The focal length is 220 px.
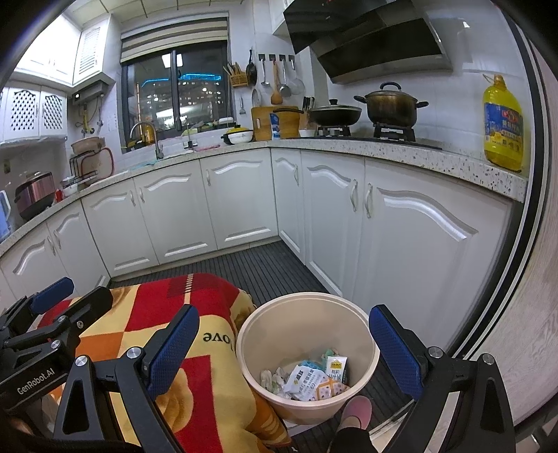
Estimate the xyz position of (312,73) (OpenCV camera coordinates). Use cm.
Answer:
(24.6, -135.1, 124.6)

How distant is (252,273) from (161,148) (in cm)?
124.2

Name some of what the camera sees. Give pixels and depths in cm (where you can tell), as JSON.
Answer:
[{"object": "yellow oil bottle", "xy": [502, 128]}, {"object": "stove", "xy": [394, 133], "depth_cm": 69.2}, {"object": "cream plastic bin", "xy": [307, 334], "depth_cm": 51.0}]

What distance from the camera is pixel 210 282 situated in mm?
436

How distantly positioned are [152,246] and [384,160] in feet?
4.755

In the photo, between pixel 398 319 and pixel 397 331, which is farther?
pixel 398 319

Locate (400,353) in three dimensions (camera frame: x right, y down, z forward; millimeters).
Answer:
(52, 46, 74)

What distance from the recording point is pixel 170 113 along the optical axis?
58.69 inches

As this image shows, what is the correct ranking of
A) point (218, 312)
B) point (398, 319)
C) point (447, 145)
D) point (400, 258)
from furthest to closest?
point (447, 145)
point (398, 319)
point (400, 258)
point (218, 312)

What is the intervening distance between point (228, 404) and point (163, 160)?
1331 mm

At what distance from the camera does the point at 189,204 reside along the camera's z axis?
1.297m

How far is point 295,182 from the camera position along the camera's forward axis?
1082 mm

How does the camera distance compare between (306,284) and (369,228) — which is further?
(306,284)

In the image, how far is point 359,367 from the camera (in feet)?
1.329

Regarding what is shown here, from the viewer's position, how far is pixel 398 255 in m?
0.537

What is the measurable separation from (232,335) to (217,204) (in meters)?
1.155

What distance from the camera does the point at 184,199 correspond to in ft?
4.160

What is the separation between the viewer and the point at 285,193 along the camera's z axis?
1.285 m
